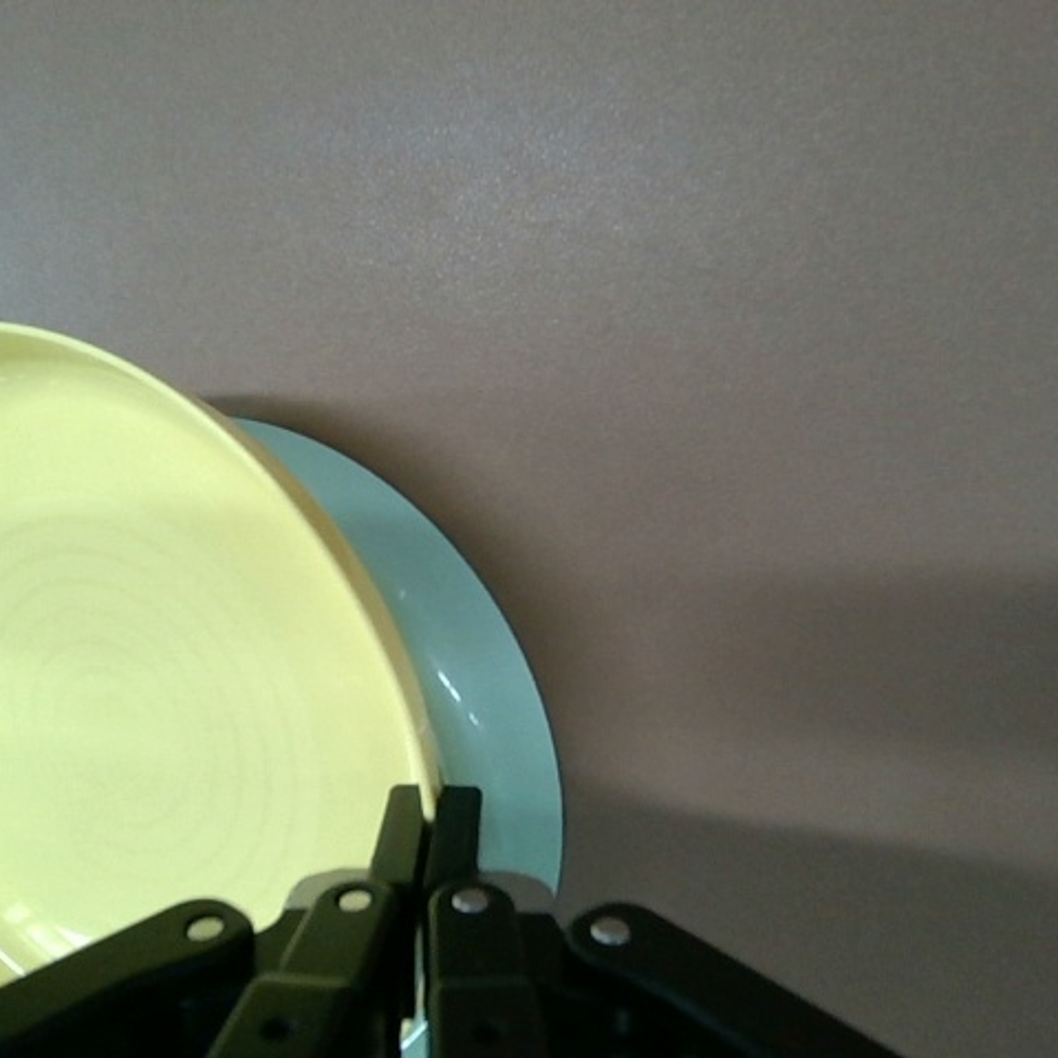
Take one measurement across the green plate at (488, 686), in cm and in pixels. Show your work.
Physical span ≈ 10.4 cm
Edges: (332, 448), (561, 865)
Span in the image = √((561 − 332)² + (865 − 448)²) = 476 px
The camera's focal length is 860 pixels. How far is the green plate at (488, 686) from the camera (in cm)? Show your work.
Depth = focal length × physical span / span in the image = 860 × 10.4 / 476 = 18.8 cm
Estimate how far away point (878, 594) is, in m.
0.160
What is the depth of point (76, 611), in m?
0.190
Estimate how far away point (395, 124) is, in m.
0.179
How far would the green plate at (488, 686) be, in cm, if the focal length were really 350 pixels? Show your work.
Depth = focal length × physical span / span in the image = 350 × 10.4 / 476 = 7.6 cm
